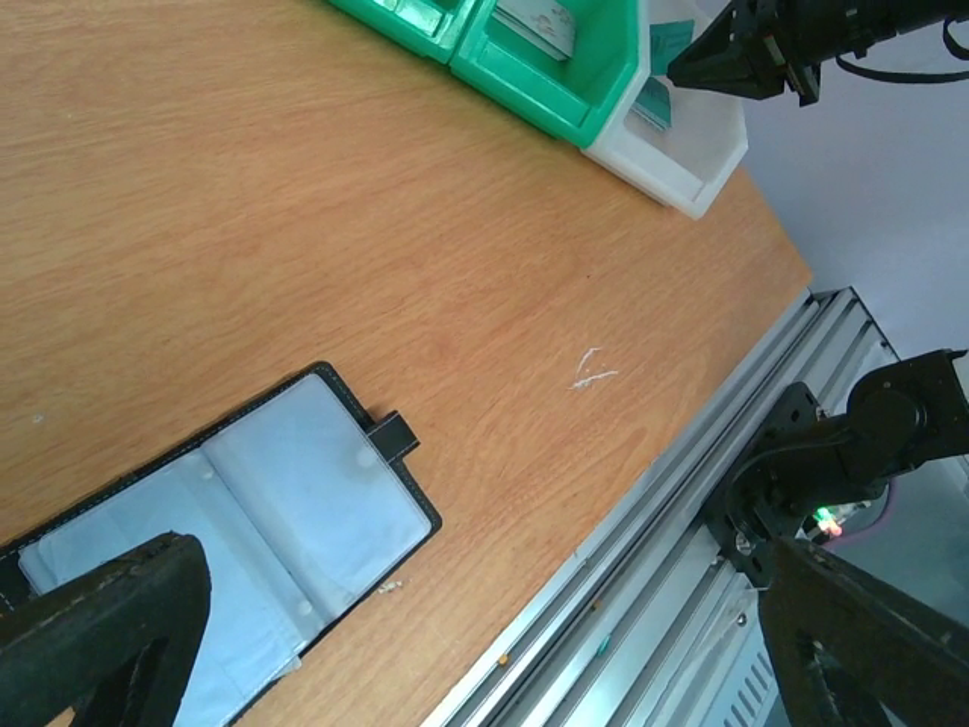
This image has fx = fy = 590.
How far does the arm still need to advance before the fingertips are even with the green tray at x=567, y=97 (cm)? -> About 38.6 cm, forward only.
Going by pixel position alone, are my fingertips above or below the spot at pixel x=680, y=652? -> The fingertips appear above the spot at pixel x=680, y=652 in the photo.
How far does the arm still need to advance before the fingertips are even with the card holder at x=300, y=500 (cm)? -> About 13.6 cm, forward only.
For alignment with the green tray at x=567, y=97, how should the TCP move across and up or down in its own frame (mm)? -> You'd move 55 mm right and 56 mm up.
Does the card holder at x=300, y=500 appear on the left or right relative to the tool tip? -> I'm going with left.
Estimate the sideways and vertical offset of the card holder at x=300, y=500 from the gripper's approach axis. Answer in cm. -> Shift 8.2 cm left and 9.9 cm down.
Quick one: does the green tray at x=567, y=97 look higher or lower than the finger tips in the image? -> In the image, the green tray at x=567, y=97 appears higher than the finger tips.
